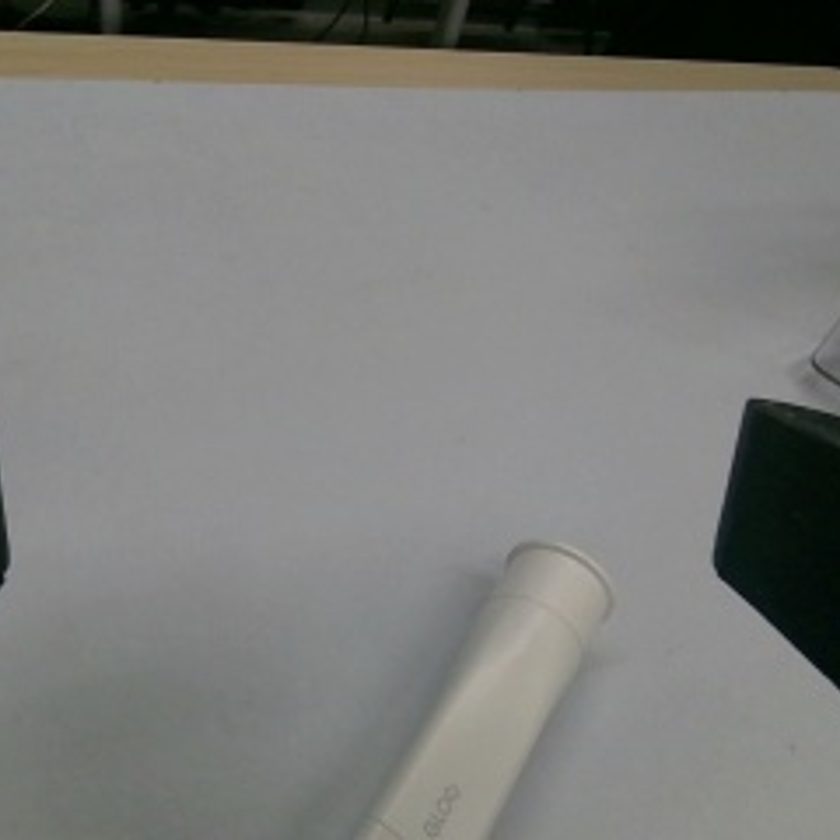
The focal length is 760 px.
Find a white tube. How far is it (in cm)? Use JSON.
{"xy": [505, 687], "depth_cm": 16.0}
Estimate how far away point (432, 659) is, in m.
0.18
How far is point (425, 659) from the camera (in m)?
0.18
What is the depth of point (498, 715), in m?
0.16
